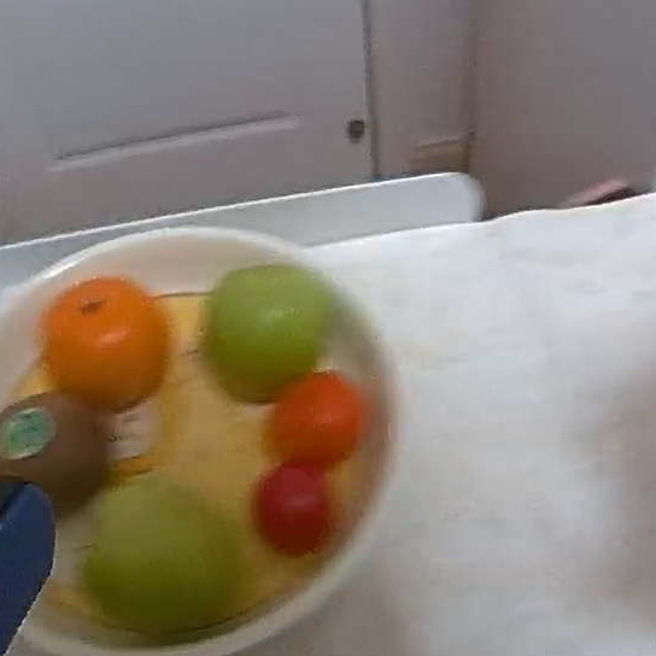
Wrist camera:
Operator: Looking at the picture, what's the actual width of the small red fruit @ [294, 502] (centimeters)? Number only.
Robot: 3
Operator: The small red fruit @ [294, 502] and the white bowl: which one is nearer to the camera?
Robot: small red fruit
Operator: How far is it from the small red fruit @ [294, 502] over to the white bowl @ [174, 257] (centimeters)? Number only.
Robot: 14
